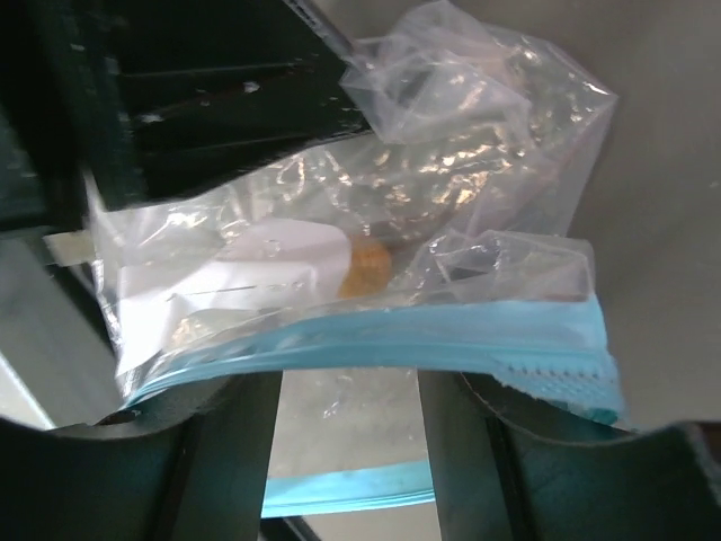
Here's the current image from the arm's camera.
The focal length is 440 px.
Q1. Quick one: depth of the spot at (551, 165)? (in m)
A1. 0.128 metres from the camera.

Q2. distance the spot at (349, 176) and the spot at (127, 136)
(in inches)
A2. approx 3.1 inches

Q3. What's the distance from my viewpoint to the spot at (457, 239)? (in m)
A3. 0.142 metres or so.

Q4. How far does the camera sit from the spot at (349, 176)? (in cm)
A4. Roughly 15.5 centimetres from the viewpoint.

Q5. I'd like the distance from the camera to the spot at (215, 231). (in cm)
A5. It's roughly 17.3 centimetres from the lens.

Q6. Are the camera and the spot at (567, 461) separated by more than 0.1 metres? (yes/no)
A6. No.

